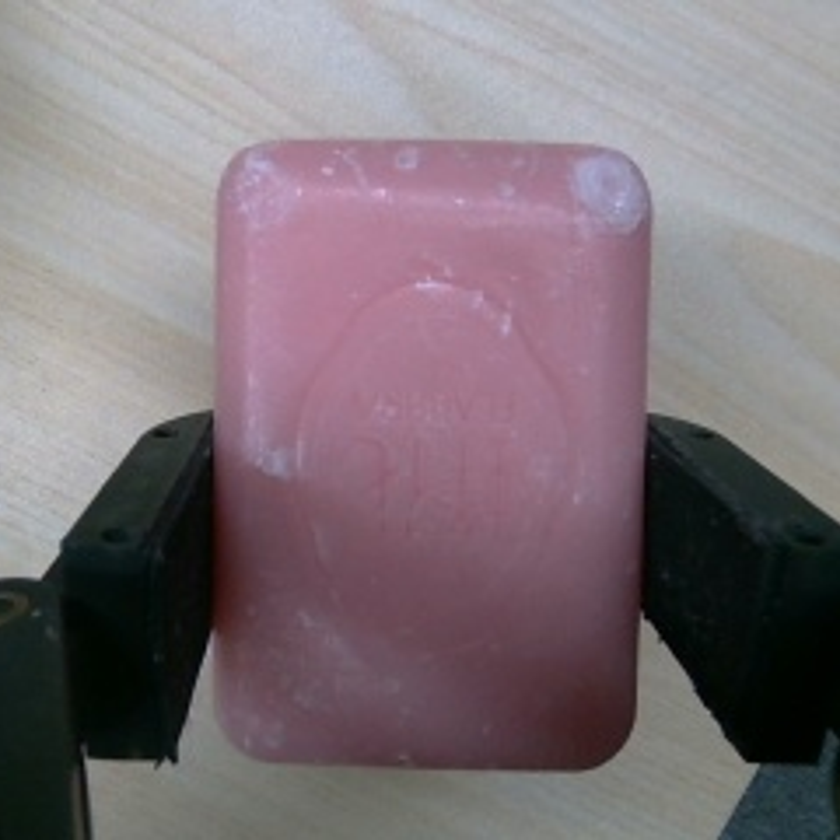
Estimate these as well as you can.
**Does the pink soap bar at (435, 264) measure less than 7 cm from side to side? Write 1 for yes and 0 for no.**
1

